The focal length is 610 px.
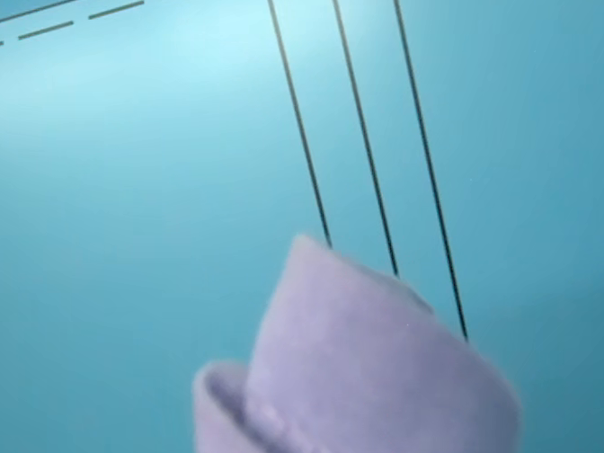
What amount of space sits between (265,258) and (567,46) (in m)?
0.220

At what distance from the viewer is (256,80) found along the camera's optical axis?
0.375 m

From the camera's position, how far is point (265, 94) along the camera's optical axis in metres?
0.375

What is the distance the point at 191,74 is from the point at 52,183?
0.109m

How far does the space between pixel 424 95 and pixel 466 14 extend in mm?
49

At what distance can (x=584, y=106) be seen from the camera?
1.181ft

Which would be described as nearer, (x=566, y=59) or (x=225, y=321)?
(x=566, y=59)

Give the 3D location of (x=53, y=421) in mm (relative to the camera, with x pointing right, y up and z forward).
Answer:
(-166, -124, 413)

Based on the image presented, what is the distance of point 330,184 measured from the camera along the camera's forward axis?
0.380m

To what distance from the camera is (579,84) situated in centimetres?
35.9

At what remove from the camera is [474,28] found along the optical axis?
360 millimetres

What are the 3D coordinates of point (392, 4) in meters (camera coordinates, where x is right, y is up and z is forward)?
(0.055, 0.122, 0.364)

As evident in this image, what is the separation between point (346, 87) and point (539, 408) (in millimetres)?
233

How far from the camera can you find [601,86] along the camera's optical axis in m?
0.358

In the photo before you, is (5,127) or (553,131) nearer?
(553,131)

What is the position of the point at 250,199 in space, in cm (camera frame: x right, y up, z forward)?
(-3.1, 1.4, 38.4)

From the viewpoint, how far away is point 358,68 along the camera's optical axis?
370 mm

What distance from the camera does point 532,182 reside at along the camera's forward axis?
36.8 centimetres

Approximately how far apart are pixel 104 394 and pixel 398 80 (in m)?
0.270

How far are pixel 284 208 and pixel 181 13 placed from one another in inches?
4.89

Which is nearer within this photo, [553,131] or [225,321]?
[553,131]
